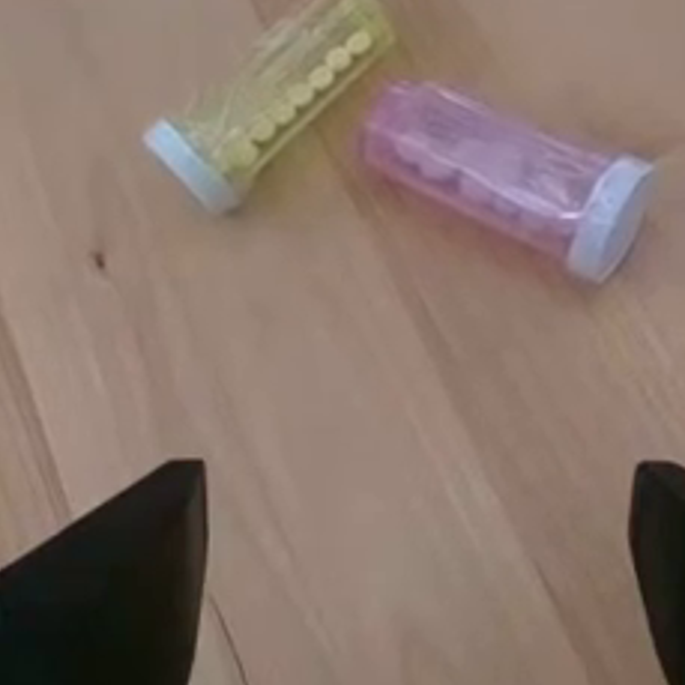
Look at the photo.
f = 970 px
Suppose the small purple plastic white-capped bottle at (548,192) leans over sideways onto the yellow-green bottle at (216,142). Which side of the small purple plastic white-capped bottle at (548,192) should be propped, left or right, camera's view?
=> left
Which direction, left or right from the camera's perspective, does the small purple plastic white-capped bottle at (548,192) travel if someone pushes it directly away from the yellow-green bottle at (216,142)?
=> right
